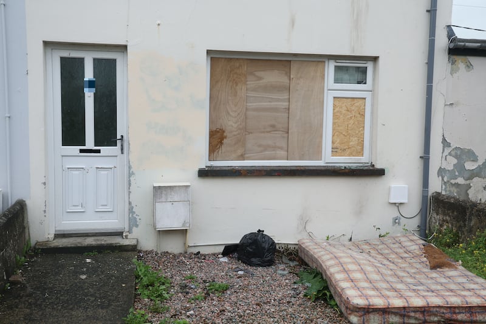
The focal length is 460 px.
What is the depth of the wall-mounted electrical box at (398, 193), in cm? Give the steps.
Edge pixels: (389, 194), (408, 194)
Real size ≈ 27.8 cm
Apparent size = 408 − 389 = 19 px
Distance from the camera = focal length × real size ÷ apparent size = 460 × 27.8 ÷ 19 = 673.1 cm
